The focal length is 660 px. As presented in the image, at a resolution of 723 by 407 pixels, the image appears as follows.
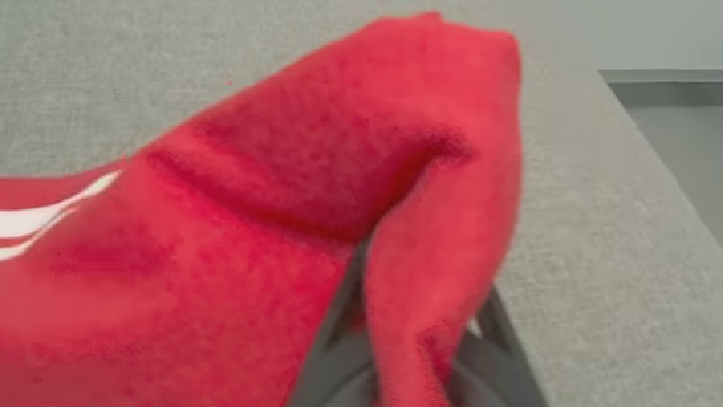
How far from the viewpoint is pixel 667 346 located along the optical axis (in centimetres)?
19.9

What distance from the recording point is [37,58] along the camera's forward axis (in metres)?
0.26

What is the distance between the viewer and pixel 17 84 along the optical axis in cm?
24.7

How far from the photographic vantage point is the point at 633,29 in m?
0.75

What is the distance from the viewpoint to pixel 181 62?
0.26 metres

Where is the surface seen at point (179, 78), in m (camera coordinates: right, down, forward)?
(-0.069, -0.048, 0.257)

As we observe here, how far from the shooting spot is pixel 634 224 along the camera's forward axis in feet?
0.77

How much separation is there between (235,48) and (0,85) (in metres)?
0.09

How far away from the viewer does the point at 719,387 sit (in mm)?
191

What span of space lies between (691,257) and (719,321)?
2.7cm

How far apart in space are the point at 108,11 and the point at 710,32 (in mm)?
736

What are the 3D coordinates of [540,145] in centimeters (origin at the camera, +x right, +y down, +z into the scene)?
(7.2, -2.4, 25.8)

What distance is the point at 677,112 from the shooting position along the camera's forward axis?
79.3cm

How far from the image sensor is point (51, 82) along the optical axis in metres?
0.25

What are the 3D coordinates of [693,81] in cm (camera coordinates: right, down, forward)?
(44.4, -16.5, 83.5)
